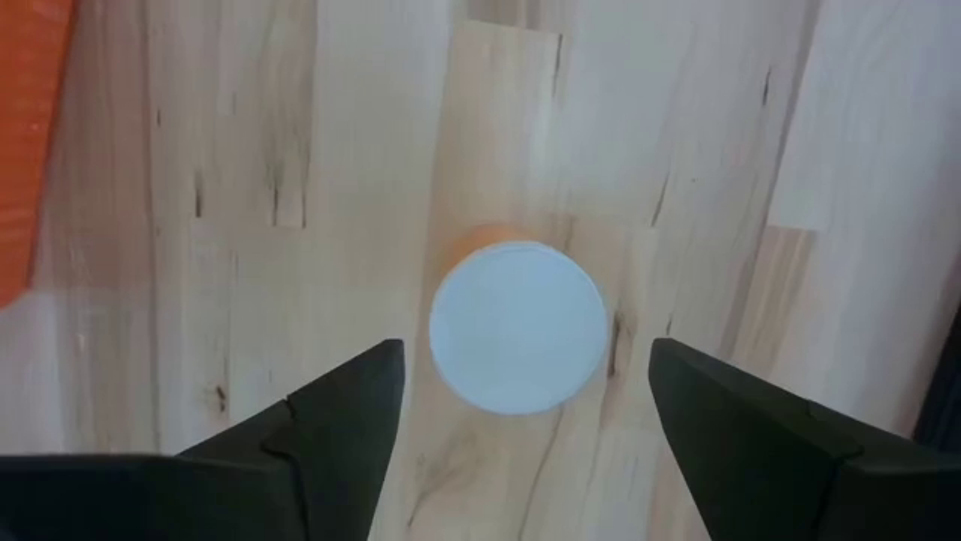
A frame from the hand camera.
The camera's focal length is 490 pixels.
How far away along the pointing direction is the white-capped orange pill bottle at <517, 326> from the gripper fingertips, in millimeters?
around 12 millimeters

